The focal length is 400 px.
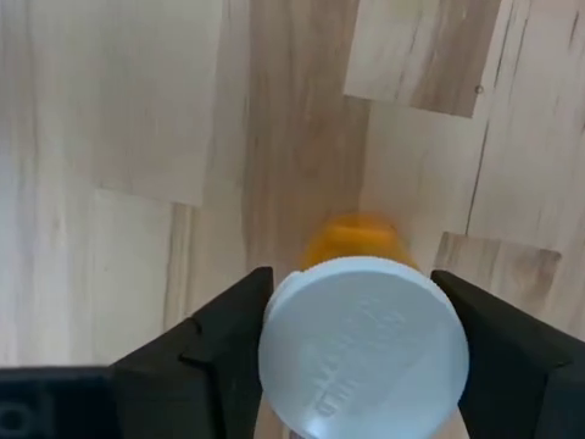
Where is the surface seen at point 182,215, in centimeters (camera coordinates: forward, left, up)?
(14.9, 4.0, 0.2)

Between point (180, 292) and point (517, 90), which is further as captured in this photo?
point (180, 292)

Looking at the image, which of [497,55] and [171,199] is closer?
[497,55]

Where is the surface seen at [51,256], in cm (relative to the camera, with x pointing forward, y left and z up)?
(16.0, 9.3, -1.4)

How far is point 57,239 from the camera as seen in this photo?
0.158 metres

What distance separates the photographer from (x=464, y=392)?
83 mm

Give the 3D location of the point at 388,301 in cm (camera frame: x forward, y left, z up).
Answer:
(7.8, -1.9, -1.7)

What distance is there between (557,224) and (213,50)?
132 mm

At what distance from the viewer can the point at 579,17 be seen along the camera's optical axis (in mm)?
117

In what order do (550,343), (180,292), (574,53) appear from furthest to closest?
1. (180,292)
2. (574,53)
3. (550,343)

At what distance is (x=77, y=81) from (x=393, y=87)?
109 millimetres

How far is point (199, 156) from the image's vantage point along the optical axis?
14.3 cm

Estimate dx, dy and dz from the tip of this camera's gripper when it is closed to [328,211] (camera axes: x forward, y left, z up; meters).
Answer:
(0.032, 0.005, 0.023)

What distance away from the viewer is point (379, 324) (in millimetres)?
79

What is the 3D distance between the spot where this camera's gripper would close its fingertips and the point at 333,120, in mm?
60

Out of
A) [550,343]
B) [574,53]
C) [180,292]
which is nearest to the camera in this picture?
[550,343]

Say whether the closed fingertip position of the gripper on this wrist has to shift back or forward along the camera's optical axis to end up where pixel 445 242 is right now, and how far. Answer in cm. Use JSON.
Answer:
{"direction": "forward", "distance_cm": 2.9}

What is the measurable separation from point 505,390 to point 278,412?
0.046 metres

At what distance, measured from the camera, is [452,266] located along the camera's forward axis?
0.139m

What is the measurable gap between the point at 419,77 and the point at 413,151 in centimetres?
2.4

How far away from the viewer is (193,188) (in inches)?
5.74

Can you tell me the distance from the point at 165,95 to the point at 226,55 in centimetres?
2.6

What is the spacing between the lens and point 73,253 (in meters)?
0.158

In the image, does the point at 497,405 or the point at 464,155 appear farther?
the point at 464,155

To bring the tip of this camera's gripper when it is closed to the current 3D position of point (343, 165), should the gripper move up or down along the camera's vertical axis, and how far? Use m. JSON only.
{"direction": "up", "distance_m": 0.039}

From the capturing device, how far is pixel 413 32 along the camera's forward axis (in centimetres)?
12.4

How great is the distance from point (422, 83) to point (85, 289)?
147 millimetres
